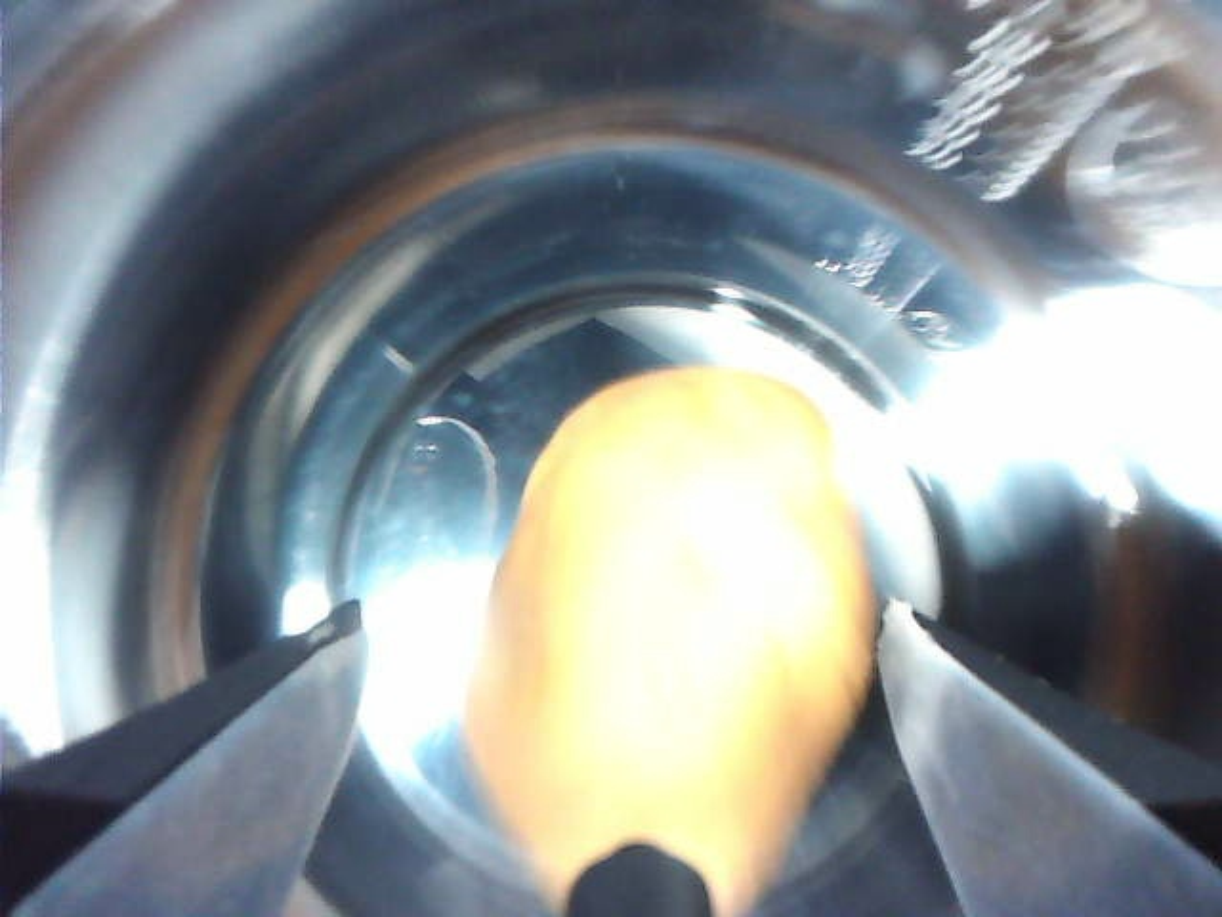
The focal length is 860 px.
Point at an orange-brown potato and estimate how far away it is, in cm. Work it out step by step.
Position in the image: (673, 673)
Edges: (634, 840), (740, 374)
Size in the image = √((740 − 634)² + (840 − 374)²) = 478 px
Physical size ≈ 6.6 cm
Distance from the camera = focal length × physical size / size in the image = 860 × 6.6 / 478 = 11.9 cm
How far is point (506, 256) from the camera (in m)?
0.171
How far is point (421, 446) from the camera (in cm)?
18.3
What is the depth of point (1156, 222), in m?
0.125
